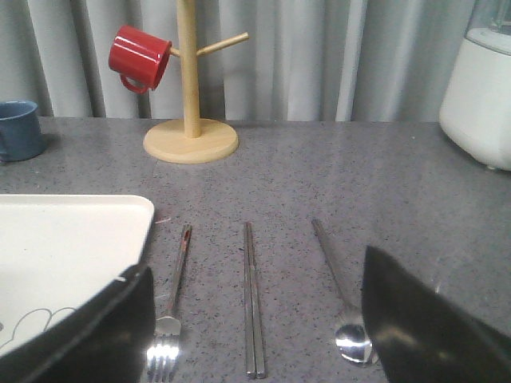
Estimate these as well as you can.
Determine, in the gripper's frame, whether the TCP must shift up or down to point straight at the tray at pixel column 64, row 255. Down.
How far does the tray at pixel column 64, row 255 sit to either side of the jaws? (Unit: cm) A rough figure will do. Left 19 cm.
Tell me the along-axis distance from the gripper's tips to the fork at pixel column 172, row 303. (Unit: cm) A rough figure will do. 19 cm.
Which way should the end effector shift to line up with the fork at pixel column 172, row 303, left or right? Left.
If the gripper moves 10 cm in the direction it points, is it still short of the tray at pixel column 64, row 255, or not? Yes.
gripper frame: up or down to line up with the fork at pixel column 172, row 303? Down.
